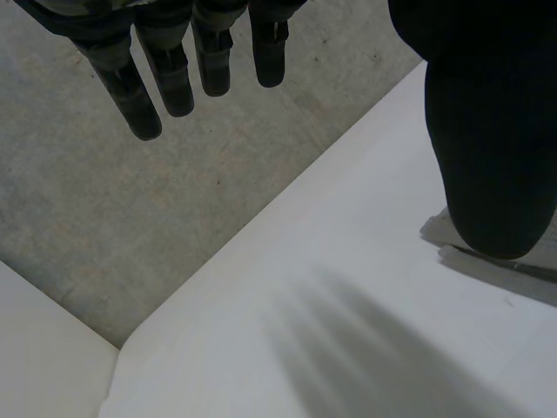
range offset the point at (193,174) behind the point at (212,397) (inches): 13
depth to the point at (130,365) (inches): 21
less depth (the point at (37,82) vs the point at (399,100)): point at (37,82)
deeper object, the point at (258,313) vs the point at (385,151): point at (385,151)
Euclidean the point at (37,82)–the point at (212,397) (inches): 22
